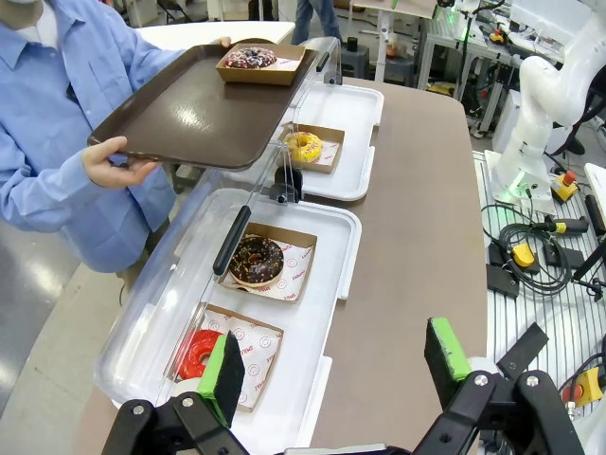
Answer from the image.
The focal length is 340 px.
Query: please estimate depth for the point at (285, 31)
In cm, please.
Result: In this image, the depth of the point at (285, 31) is roughly 134.7 centimetres.
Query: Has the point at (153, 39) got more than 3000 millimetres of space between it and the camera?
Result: No
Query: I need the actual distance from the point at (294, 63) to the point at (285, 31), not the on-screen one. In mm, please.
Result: A straight line from the point at (294, 63) to the point at (285, 31) would be 1021 millimetres long.
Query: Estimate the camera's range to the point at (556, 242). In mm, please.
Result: Looking through the camera, the point at (556, 242) is about 759 millimetres away.
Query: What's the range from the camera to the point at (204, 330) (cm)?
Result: Relative to the camera, the point at (204, 330) sits at a depth of 48.5 centimetres.
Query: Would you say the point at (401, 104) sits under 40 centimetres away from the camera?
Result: No
